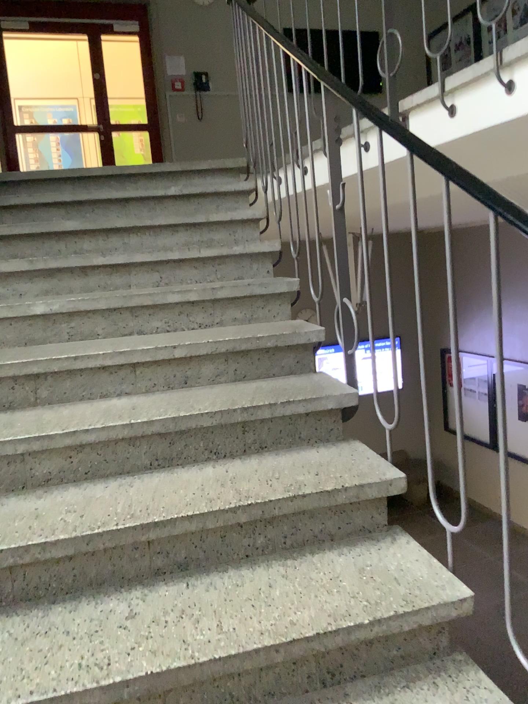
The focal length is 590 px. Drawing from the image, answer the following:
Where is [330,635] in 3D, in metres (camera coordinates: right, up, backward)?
(0.13, -0.58, -1.18)

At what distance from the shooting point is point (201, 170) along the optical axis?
10.5 ft

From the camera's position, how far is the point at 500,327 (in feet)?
3.53

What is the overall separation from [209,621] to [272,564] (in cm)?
25

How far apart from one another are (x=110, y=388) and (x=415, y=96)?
1.60 m

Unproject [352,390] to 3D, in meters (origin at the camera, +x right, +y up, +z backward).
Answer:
(0.27, -0.14, -1.80)

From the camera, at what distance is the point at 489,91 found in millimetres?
1999

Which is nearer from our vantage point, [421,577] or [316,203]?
[421,577]

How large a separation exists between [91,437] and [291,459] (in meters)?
0.56

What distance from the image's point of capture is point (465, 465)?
1209mm

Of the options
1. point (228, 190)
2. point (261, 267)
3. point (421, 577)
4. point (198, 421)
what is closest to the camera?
point (421, 577)

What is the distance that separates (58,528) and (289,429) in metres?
0.71

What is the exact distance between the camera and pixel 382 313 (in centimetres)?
174

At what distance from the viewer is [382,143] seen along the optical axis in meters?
2.44

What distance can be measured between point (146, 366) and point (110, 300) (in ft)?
1.37

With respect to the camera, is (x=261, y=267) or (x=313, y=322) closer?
(x=313, y=322)

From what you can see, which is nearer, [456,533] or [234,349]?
[456,533]

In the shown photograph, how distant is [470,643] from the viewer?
1278 mm

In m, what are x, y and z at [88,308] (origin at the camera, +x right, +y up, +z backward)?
(-0.66, 0.14, -2.22)

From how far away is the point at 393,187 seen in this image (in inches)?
104

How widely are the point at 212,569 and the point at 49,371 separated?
87cm

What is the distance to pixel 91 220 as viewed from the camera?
2.82m

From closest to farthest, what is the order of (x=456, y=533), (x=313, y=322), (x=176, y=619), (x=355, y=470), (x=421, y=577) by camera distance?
1. (x=176, y=619)
2. (x=421, y=577)
3. (x=456, y=533)
4. (x=355, y=470)
5. (x=313, y=322)
